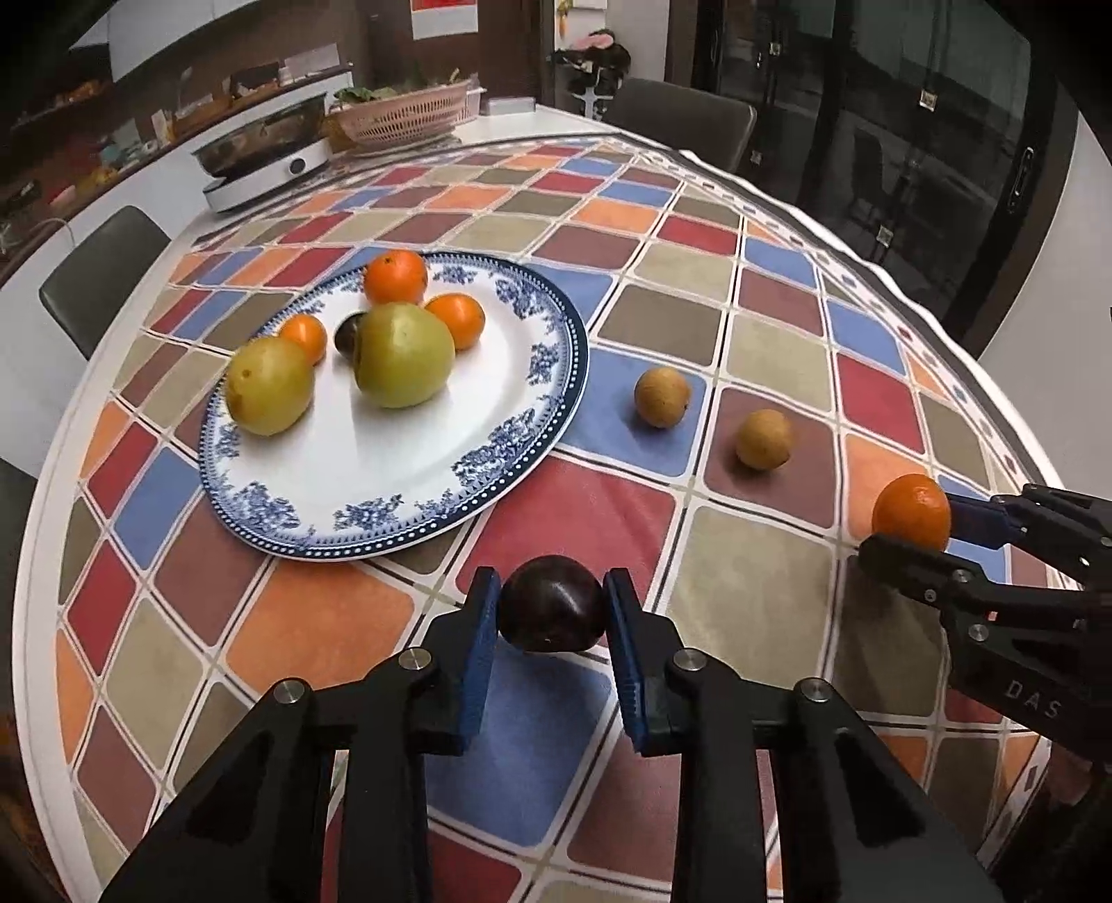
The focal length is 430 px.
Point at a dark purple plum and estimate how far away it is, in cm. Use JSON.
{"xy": [553, 612], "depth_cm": 10.0}
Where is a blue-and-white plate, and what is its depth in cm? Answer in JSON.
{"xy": [418, 515], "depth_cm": 15.3}
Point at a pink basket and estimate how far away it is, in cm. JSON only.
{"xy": [404, 119], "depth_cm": 46.0}
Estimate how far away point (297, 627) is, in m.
0.14
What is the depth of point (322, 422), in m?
0.19
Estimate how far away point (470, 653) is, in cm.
7.9
